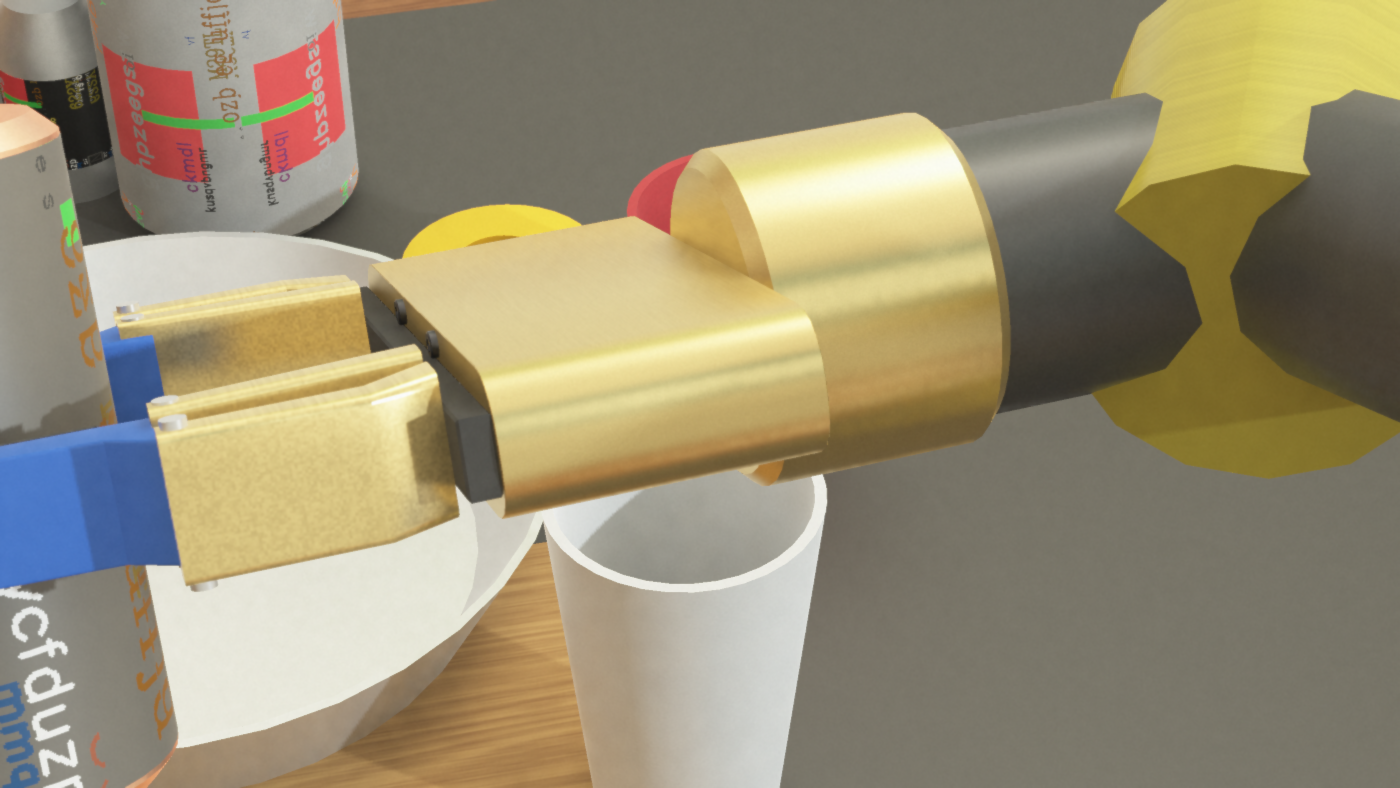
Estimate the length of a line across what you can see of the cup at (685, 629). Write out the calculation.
Actual size ≈ 6.2 cm
Edges: (563, 629), (805, 629)
Apparent size = 805 - 563 = 242 px
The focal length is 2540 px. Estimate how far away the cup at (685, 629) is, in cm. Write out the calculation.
Depth = focal length × actual size / apparent size = 2540 × 6.2 / 242 = 65.1 cm
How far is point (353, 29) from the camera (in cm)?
105.1
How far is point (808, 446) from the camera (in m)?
0.429
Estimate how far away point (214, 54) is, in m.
0.870
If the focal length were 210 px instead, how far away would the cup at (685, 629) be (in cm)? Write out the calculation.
Depth = focal length × actual size / apparent size = 210 × 6.2 / 242 = 5.4 cm
